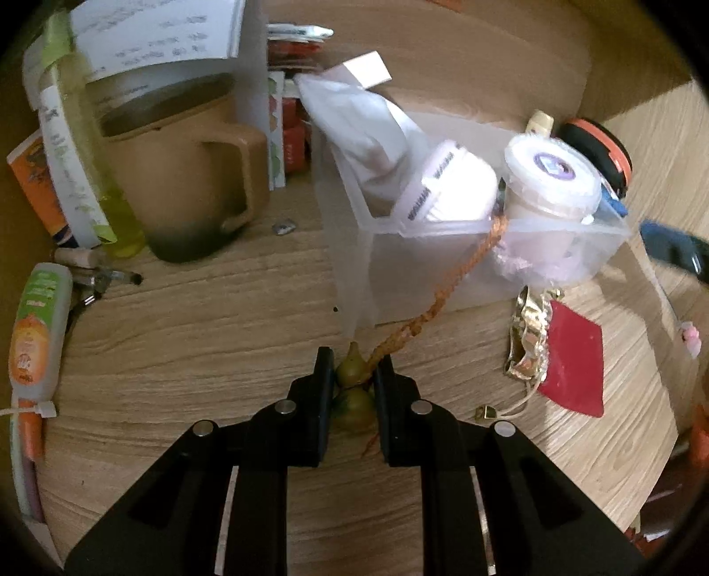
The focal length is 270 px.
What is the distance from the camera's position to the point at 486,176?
0.104 metres

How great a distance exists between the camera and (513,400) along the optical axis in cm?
12.7

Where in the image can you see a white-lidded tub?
(552, 177)

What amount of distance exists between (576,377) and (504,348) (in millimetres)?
60

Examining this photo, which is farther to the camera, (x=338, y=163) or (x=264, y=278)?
(x=264, y=278)

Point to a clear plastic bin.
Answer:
[443,257]

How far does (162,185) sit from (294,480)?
162 mm

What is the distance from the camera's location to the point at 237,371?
0.126 metres

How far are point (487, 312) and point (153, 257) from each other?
0.246 m

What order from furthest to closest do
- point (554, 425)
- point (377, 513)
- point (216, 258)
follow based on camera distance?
point (216, 258)
point (554, 425)
point (377, 513)

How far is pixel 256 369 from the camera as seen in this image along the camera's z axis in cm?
12.8

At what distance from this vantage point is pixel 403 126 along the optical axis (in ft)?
0.489

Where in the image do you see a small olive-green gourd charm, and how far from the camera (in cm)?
[352, 399], 10.3 cm

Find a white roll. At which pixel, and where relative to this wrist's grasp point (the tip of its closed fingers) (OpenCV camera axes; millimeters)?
(448,186), offset (38, -75, -31)

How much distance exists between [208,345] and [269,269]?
0.063 m

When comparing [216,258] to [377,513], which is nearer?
[377,513]

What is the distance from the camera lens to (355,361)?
0.368ft

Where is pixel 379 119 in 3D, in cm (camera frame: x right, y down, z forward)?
(1.3, -9.0, 12.6)

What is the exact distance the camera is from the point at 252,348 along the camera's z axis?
13.5 cm

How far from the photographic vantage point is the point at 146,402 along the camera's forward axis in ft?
0.345

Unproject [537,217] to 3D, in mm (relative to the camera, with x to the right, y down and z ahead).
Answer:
(99, -38, 121)

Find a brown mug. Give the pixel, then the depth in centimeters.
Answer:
(177, 177), 11.5 centimeters

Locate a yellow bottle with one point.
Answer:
(89, 169)
